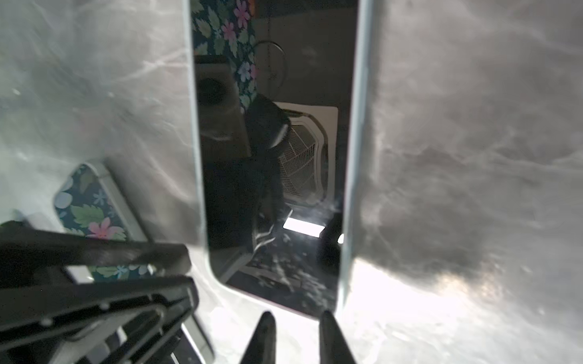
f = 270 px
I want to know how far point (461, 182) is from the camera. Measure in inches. 3.7
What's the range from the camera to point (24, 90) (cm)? 19.5
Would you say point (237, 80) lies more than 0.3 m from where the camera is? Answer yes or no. No.
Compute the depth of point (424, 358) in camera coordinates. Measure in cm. 11.6
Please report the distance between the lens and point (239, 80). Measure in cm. 11.7
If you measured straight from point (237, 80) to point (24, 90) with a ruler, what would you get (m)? 0.188
